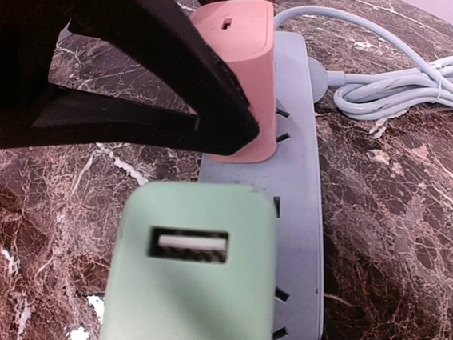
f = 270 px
Query: If you listed the objects in the order a Hebrew reader scans a line, which comes last, the strip seen at <300, 198> or the green USB plug seen at <192, 286>?
Result: the green USB plug
Query: Working left-to-right across the frame, which of the strip seen at <300, 198> and the green USB plug seen at <192, 286> gets handled last, the green USB plug seen at <192, 286> or the strip seen at <300, 198>?
Result: the strip
Query: Suppose a lens blur is added that grows stronger with distance from the camera. Which of the pink plug seen at <240, 70> or the strip seen at <300, 198> would be more blurred?
Result: the strip
Query: Under the convention that brightness falls off with distance from the lens in a depth image, which object shows up more dimly, the strip seen at <300, 198> or the green USB plug seen at <192, 286>?
Result: the strip
Query: With y measured upward from the image's bottom edge, which of the pink plug seen at <240, 70> or the green USB plug seen at <192, 286> comes first when sorting by y descending?
Result: the pink plug
